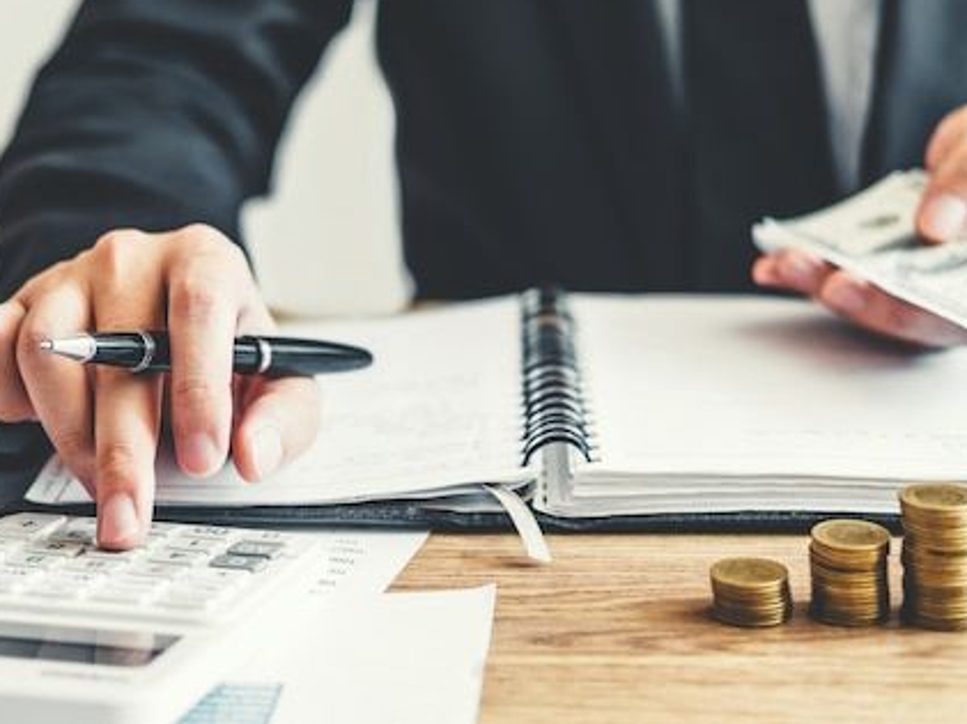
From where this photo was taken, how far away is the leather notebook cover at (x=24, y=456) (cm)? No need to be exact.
101 cm
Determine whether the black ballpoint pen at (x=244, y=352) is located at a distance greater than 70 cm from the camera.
Yes
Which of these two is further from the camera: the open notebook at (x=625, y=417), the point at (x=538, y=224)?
The point at (x=538, y=224)
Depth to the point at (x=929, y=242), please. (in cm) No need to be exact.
115 cm
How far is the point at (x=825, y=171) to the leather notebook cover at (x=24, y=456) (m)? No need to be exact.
0.51 m
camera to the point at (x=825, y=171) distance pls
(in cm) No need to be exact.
137 cm
